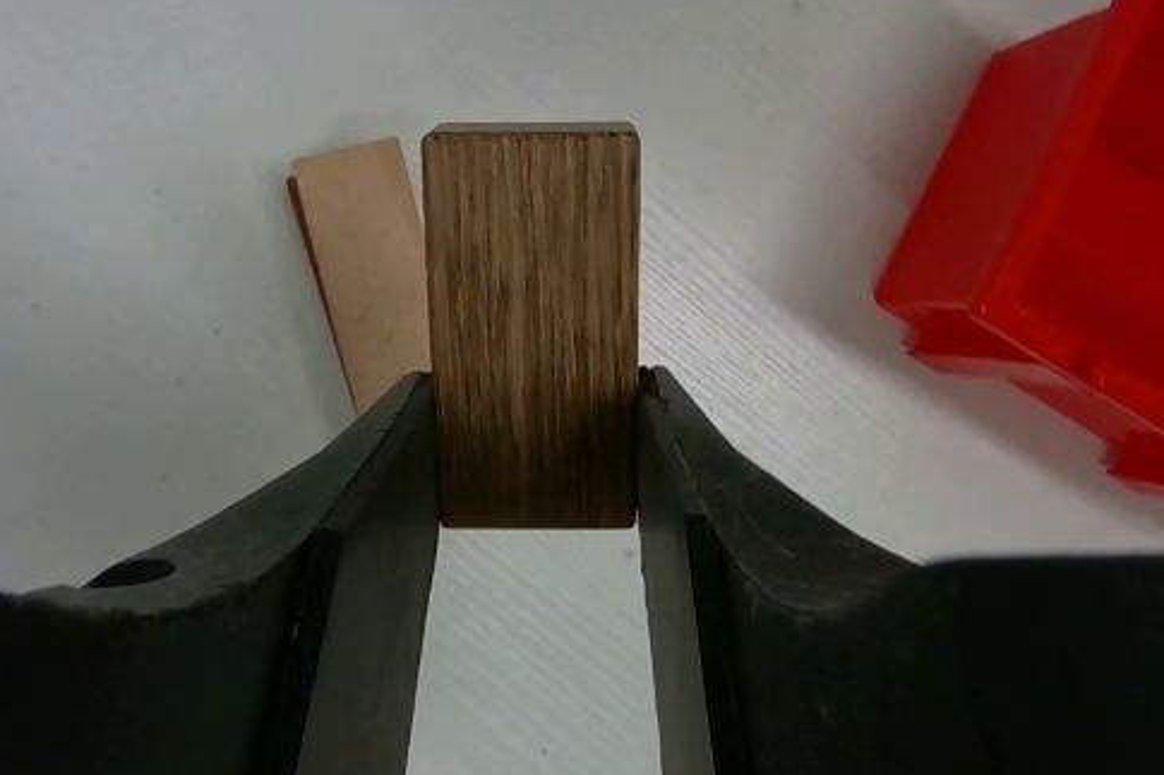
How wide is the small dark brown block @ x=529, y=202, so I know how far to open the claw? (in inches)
Best guess: 1.2 inches.
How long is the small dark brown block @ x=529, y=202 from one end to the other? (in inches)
close to 2.3 inches
